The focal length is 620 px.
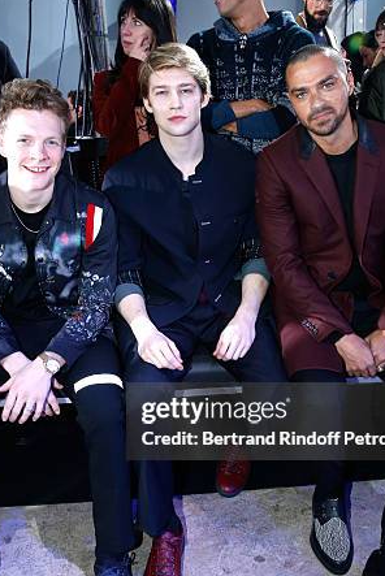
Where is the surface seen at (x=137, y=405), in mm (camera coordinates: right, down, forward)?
(-181, 383, 2016)

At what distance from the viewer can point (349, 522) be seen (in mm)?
2232

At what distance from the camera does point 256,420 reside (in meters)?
2.21

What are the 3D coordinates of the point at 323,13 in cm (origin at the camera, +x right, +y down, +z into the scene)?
(97, -203, 457)

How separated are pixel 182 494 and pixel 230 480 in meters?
0.20

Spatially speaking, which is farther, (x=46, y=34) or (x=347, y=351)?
(x=46, y=34)

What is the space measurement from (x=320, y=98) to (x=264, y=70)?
523 mm

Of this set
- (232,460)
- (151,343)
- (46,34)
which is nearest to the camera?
(151,343)

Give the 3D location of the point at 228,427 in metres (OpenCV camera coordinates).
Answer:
(0.13, 0.51, 2.26)

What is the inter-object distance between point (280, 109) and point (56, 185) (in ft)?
3.24

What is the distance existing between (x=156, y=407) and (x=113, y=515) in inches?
14.3

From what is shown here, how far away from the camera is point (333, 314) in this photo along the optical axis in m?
2.14

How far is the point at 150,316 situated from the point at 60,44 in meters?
5.30

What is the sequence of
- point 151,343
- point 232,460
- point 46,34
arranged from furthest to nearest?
point 46,34 > point 232,460 > point 151,343

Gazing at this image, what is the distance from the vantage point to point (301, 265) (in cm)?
223

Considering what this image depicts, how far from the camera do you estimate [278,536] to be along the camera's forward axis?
2.19 metres

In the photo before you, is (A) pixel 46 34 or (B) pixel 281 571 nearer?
(B) pixel 281 571

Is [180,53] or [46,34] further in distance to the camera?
[46,34]

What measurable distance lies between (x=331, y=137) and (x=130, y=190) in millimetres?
739

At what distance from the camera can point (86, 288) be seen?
6.92ft

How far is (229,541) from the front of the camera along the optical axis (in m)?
2.17

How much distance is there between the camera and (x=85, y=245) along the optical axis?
211cm

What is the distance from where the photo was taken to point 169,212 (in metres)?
2.23
